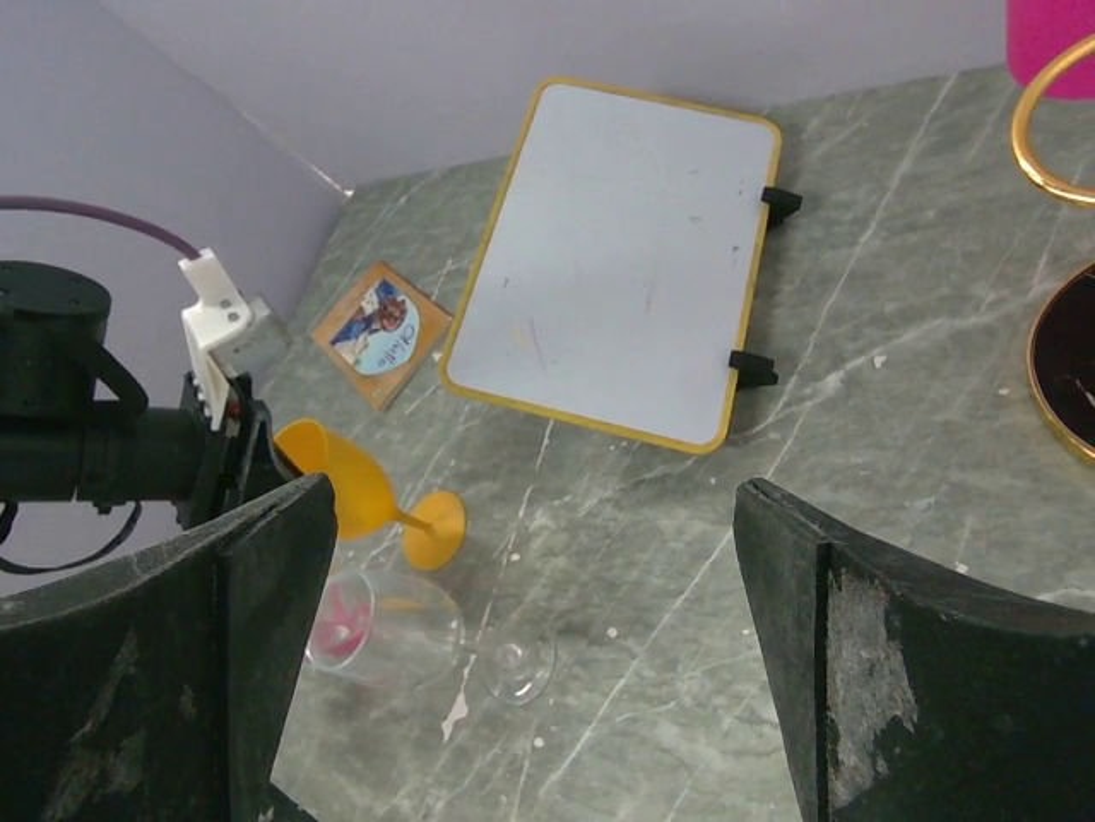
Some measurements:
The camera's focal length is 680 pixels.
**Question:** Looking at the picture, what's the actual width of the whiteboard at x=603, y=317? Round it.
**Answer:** Around 21 cm

